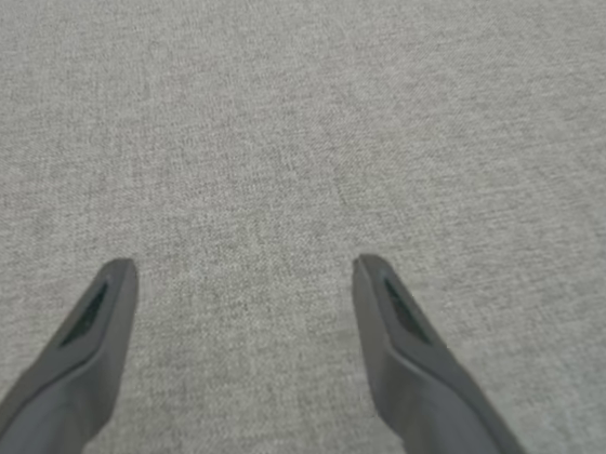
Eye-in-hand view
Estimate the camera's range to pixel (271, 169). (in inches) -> From the viewpoint of this photo, pixel (271, 169) is 6.0in away.
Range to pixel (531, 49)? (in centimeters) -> The estimated depth of pixel (531, 49) from the camera is 19.2cm.
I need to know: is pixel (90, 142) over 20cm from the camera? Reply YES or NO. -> NO
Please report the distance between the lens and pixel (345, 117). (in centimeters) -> Relative to the camera, pixel (345, 117) sits at a depth of 16.7cm.
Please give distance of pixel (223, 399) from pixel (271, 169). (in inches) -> The segment joining pixel (223, 399) and pixel (271, 169) has a length of 2.7in.
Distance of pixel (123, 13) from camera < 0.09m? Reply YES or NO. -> NO
